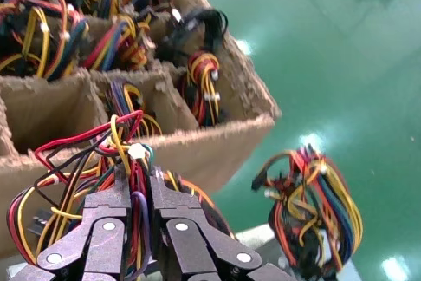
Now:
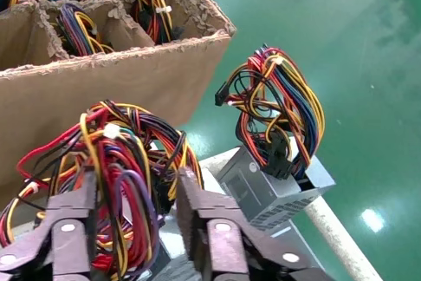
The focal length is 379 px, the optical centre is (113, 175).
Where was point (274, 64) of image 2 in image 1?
[317, 172]
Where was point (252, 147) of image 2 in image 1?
[283, 241]
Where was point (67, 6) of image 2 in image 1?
[117, 80]
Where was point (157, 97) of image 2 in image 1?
[194, 173]
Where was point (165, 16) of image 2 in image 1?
[213, 103]
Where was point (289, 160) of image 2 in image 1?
[320, 263]
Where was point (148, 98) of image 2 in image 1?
[185, 174]
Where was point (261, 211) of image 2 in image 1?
out of view
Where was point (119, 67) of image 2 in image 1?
[161, 152]
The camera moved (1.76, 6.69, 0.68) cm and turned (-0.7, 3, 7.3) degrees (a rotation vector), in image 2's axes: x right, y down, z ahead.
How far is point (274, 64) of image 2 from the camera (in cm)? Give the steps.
In image 1: (317, 172)
Lens distortion: small
Corrected for the turn = (317, 172) rotated by (0.7, -3, -7.3) degrees = (290, 144)
Shift in y = 144 - 64 = 80 px
Pixels from centre = 144 - 175 = -31 px
Depth = (focal length * move down - pixels from centre * move ahead) / shift = (379 * 6.69 - (-31) * 0.68) / 80 = (2535.51 - (-21.08)) / 80 = 2556.59 / 80 = 32.0 cm
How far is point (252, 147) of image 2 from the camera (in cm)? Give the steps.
In image 1: (283, 241)
Lens distortion: small
Corrected for the turn = (283, 241) rotated by (0.7, -3, -7.3) degrees = (266, 215)
Shift in y = 215 - 147 = 68 px
Pixels from centre = 215 - 175 = 40 px
Depth = (focal length * move down - pixels from centre * move ahead) / shift = (379 * 6.69 - 40 * 0.68) / 68 = (2535.51 - 27.2) / 68 = 2508.31 / 68 = 36.9 cm
